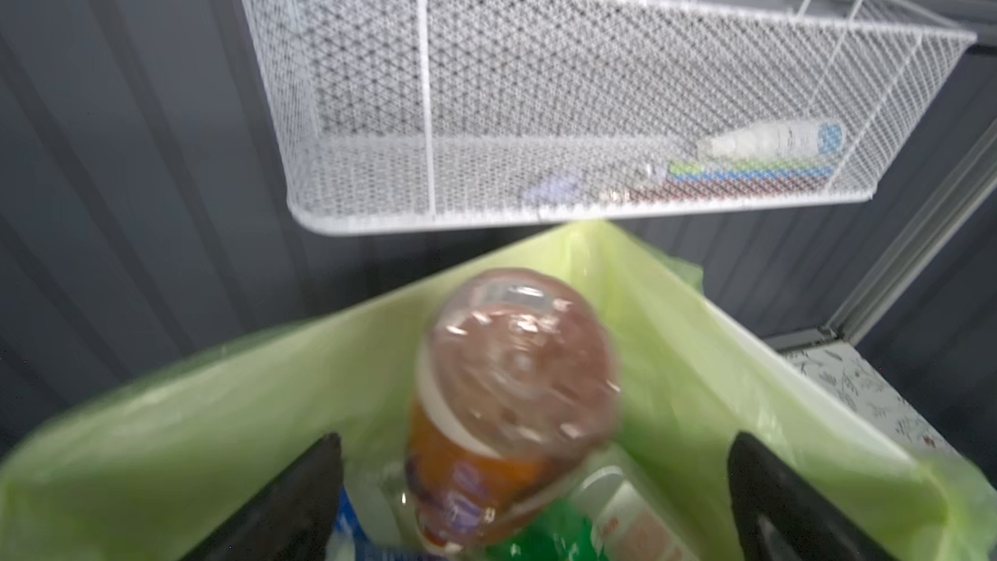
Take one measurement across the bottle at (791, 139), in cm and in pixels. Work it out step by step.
Real span ≈ 9.4 cm
Edge pixels: (699, 140), (844, 139)
Span in the image = √((844 - 699)² + (140 - 139)²) = 145 px
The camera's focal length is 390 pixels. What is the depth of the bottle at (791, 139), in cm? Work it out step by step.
Distance from the camera = focal length · real span / span in the image = 390 · 9.4 / 145 = 25.3 cm
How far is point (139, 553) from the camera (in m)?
0.158
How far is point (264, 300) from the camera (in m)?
0.354
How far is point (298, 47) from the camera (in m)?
0.144
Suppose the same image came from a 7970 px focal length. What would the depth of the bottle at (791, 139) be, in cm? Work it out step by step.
Distance from the camera = focal length · real span / span in the image = 7970 · 9.4 / 145 = 516.7 cm
